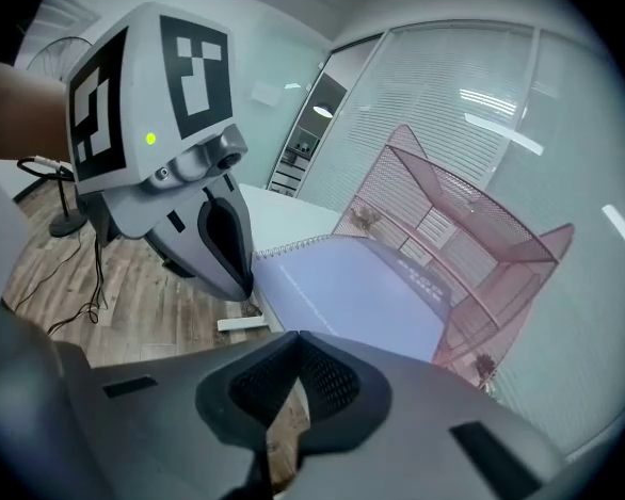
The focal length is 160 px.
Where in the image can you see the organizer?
(461, 240)

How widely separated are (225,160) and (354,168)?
97.7 centimetres

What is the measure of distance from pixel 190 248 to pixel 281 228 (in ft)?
0.97

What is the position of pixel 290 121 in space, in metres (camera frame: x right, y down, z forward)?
(-0.241, -1.556, 1.633)

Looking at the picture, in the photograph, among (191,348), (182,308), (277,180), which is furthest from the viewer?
(277,180)

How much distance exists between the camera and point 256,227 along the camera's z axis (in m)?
0.33

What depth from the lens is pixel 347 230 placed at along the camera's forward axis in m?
0.26

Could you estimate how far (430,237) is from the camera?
563 mm

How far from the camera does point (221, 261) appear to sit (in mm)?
109

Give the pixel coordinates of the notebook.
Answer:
(366, 293)

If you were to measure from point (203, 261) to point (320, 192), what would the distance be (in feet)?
3.71

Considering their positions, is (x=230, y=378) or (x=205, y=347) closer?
(x=230, y=378)

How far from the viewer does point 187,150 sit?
0.06 metres

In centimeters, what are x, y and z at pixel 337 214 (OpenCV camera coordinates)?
(11.7, -16.4, 74.1)

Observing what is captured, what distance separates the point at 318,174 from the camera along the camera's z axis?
1171mm

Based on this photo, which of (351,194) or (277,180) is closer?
(351,194)

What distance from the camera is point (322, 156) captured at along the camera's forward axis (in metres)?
1.15

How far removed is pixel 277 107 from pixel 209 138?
2108 mm

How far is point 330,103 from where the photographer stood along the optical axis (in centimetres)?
289.9
